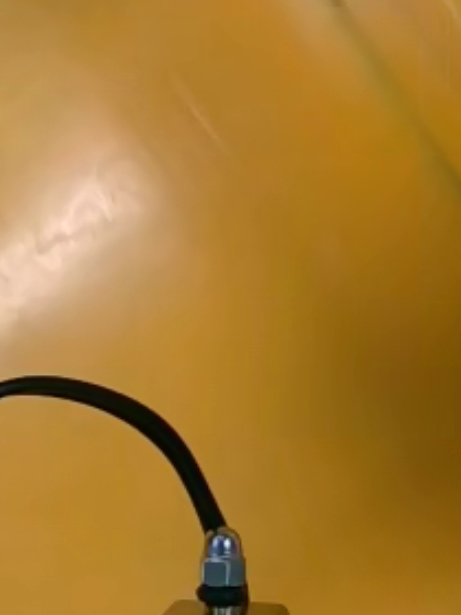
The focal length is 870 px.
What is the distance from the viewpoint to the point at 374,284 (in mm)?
218

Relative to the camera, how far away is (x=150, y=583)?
0.776ft

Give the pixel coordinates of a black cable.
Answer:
(47, 387)

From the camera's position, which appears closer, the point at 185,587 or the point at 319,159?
the point at 319,159

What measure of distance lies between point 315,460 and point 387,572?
37mm

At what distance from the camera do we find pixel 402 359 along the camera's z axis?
0.727 feet

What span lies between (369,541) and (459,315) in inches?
2.55

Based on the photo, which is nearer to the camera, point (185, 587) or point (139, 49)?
point (139, 49)

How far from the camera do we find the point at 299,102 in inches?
8.29

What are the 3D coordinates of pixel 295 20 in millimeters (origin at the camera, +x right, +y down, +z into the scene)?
(16, -70, 207)

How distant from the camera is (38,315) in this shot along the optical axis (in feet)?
0.735

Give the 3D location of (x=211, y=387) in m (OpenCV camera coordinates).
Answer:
(-0.005, 0.021, 0.225)

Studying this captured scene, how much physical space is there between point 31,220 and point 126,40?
51 mm

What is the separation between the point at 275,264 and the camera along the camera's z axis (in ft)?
0.717

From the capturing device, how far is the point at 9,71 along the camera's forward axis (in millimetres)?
213

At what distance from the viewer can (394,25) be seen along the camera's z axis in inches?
7.10

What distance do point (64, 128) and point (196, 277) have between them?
50mm
